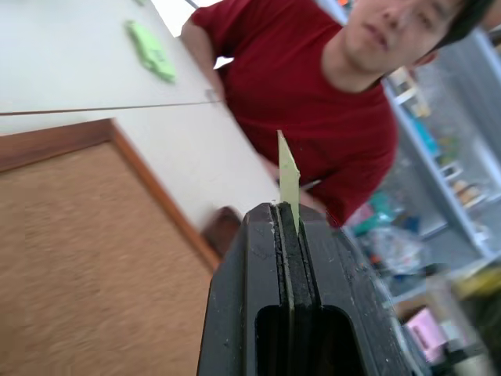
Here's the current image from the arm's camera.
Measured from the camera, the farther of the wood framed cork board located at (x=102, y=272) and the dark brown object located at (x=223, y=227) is the dark brown object.
